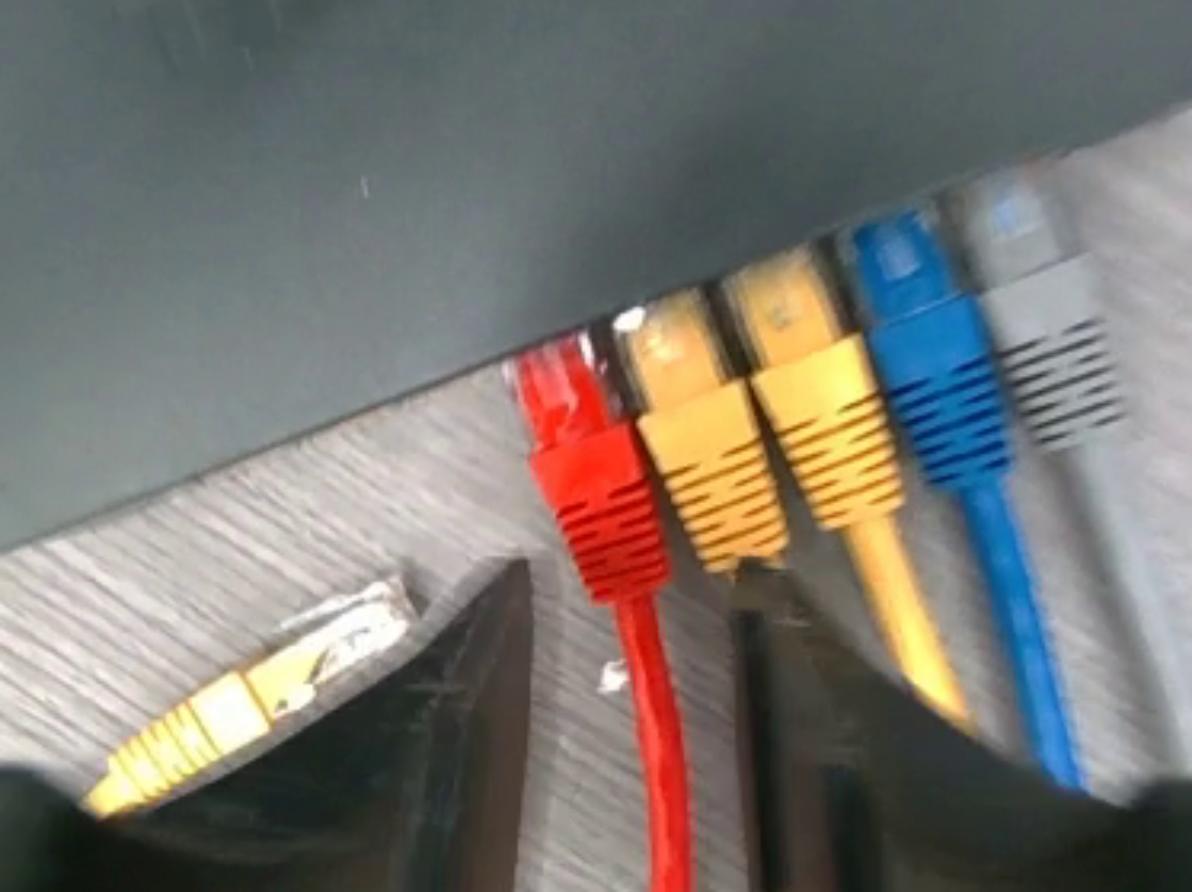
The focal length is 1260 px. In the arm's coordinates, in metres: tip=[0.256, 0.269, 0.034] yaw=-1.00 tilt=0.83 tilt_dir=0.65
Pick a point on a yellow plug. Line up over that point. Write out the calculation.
Yellow plug: pixel (698, 423)
Where the gripper would land: (644, 594)
Error right in the image: about 0.006 m
Error up in the image: about 0.021 m
Image right, in the arm's axes = (cos(yaw), sin(yaw)) = (cos(-1.00), sin(-1.00)) = (0.540, -0.841)
Image up, in the arm's axes = (-sin(yaw), cos(yaw)) = (0.841, 0.540)
Move = error right * image right + error up * image up = 0.006 * (0.540, -0.841) + 0.021 * (0.841, 0.540) = (0.021, 0.006) m
Goal = tip + move = (0.256, 0.269) + (0.021, 0.006) = (0.277, 0.275) m
Distance to move = sqrt(0.021^2 + 0.006^2) = 0.022 m
Lined up before moving (within 0.02 m)? 0.022 >= 0.02, so no
